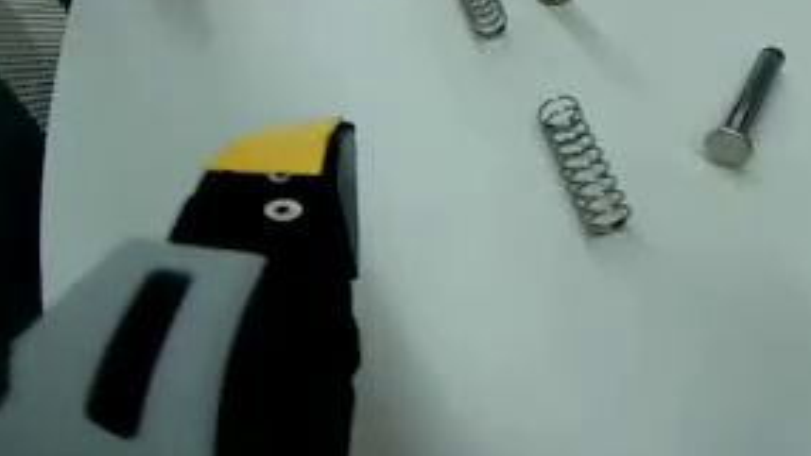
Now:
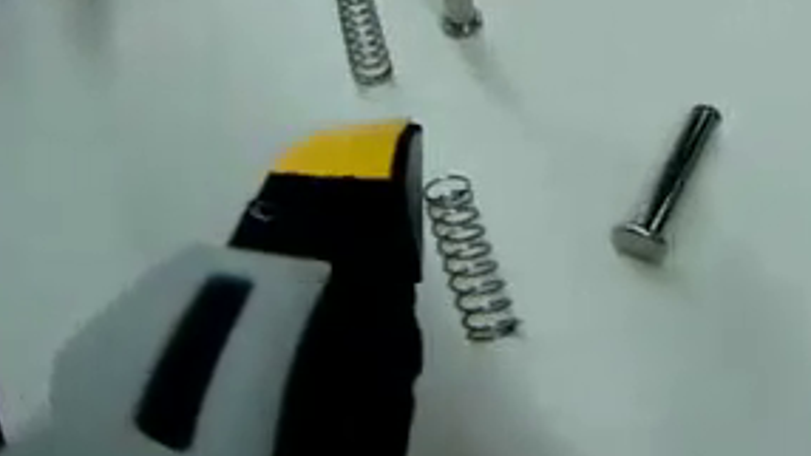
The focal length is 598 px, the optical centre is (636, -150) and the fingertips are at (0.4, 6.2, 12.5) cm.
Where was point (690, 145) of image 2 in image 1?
[762, 75]
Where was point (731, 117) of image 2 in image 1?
[791, 58]
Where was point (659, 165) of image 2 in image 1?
[735, 95]
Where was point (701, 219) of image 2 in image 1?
[774, 134]
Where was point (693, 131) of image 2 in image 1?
[763, 65]
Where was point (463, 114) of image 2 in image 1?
[564, 63]
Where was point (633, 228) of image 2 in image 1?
[725, 130]
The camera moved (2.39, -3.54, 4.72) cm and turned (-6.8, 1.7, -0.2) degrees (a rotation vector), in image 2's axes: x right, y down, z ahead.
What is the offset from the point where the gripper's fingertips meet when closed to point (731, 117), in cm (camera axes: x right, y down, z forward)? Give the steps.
Same point in image 1: (791, 58)
Lens distortion: large, but it has little effect on this depth
Without the rotation = (791, 58) rotated by (6.8, -1.7, 0.2) degrees = (767, -19)
Shift in y = -19 - 117 = -136 px
Pixels from centre = -19 - (-150) = 131 px
Depth = (focal length * move down - pixels from centre * move ahead) / shift = (598 * (-3.54) - 131 * 4.72) / (-136) = (-2116.92 - 618.32) / (-136) = -2735.24 / (-136) = 20.1 cm
Right of the camera: about 3.5 cm
Down from the camera: about 9.8 cm
From the fingertips = (right, down, depth) - fingertips = (3.5, 9.8, 20.1) - (0.4, 6.2, 12.5) = (3.1, 3.6, 7.6) cm
Between the fingers? no
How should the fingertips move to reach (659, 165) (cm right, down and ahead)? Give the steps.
Same point in image 1: (735, 95)
Lens distortion: too large to triangulate
Depth by eye: about 17.9 cm
Right of the camera: about 0.7 cm
Down from the camera: about 10.5 cm
From the fingertips = (right, down, depth) - fingertips = (0.7, 10.5, 17.9) - (0.4, 6.2, 12.5) = (0.3, 4.3, 5.4) cm
Between the fingers? no
